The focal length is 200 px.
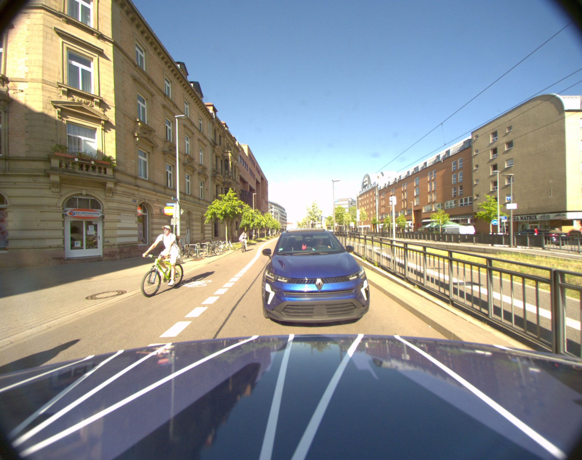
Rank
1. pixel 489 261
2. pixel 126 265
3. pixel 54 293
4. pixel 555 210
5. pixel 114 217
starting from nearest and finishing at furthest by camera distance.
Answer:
pixel 54 293
pixel 489 261
pixel 126 265
pixel 114 217
pixel 555 210

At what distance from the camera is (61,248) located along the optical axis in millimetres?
10322

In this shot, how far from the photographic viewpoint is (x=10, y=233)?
9.74 m

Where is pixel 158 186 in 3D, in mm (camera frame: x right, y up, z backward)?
(-10209, 3475, -15644)

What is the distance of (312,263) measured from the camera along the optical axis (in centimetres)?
376

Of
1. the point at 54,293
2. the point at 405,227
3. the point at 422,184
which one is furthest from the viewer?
the point at 405,227

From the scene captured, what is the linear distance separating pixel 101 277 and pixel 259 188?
56993mm

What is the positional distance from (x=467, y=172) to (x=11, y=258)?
58.3 metres

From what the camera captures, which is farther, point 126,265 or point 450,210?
point 450,210

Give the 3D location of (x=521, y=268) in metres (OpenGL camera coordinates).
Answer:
(8.61, -1.36, -7.68)

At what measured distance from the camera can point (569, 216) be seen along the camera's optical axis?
25380mm

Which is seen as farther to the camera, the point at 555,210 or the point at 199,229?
the point at 555,210

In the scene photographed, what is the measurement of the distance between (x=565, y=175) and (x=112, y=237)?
1837 inches

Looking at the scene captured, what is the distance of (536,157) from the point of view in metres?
28.2

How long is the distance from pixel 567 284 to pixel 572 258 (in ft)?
19.5

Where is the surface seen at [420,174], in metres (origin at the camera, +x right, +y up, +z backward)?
(34.75, 15.67, -55.43)

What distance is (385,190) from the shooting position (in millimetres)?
77036

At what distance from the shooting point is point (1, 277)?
8530 millimetres

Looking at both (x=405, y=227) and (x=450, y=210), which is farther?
(x=405, y=227)

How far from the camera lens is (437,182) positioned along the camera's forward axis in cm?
4870

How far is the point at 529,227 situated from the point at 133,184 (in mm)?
48911

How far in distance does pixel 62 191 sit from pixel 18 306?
809cm

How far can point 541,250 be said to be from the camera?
1278 centimetres
